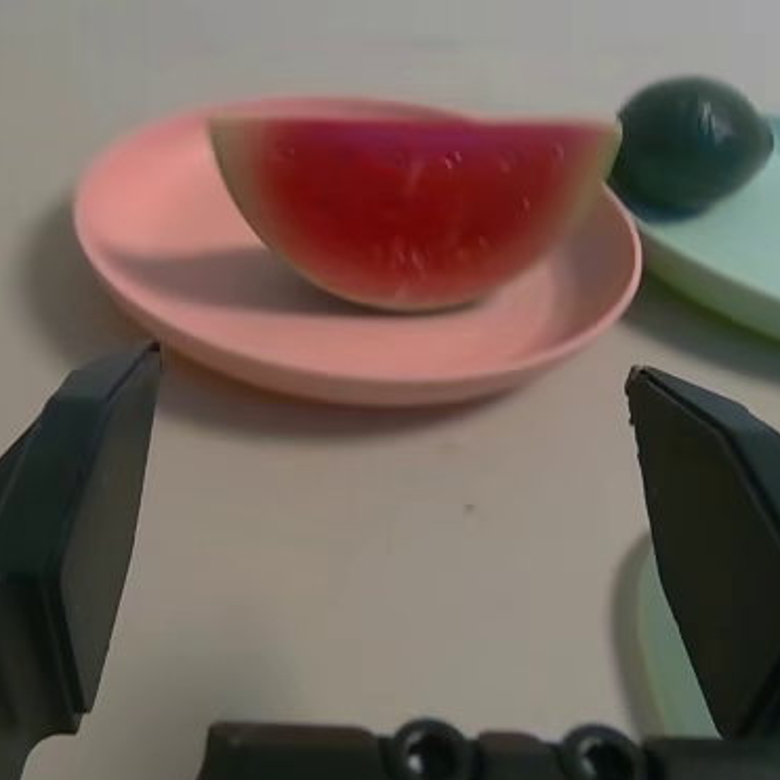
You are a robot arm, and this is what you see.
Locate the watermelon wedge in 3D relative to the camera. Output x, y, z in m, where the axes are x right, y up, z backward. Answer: (0.022, 0.036, -0.237)
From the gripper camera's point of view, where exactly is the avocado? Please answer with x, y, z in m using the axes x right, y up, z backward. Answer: (0.142, 0.079, -0.321)
